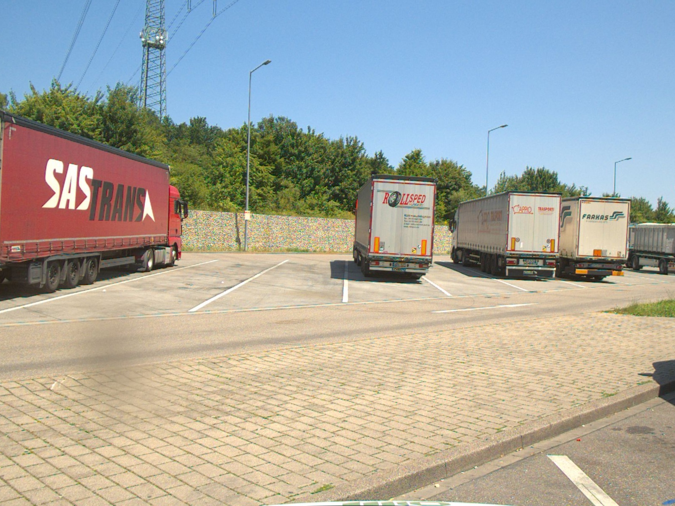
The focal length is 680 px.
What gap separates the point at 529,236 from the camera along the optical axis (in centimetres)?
3182

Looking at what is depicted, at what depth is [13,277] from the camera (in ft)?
54.1

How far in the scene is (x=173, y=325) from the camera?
12.7 m

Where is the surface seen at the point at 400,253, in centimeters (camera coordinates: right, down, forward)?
(248, 1, 2663)

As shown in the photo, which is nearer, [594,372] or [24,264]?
[594,372]

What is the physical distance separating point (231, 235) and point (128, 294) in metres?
29.7

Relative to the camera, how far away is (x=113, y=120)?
45.8m

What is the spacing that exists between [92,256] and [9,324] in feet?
25.1

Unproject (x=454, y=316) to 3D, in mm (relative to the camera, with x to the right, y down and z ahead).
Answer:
(2555, 1330, 14824)

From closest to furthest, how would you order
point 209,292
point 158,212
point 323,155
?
point 209,292 → point 158,212 → point 323,155

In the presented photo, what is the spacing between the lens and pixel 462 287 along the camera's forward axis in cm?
2565

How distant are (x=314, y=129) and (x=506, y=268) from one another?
33117 millimetres

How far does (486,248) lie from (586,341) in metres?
26.2

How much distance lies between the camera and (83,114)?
44236 millimetres

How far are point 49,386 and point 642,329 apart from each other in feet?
32.6

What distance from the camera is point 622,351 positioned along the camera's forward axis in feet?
31.2

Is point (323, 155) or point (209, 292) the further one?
point (323, 155)

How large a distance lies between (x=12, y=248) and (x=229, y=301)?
518cm

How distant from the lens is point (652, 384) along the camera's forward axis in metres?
7.32

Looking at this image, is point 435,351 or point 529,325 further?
point 529,325

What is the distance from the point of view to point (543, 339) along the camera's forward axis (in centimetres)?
1051

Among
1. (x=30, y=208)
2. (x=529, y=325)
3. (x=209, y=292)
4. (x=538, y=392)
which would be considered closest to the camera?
(x=538, y=392)

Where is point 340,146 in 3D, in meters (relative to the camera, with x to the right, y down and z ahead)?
(0.28, -9.03, 60.78)
